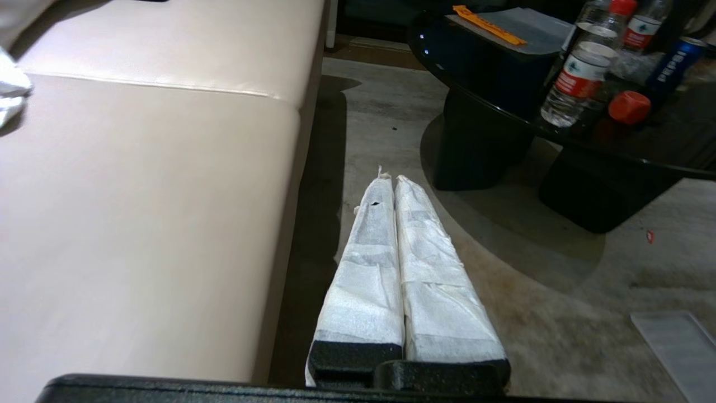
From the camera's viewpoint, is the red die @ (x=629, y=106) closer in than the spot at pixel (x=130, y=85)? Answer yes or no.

no

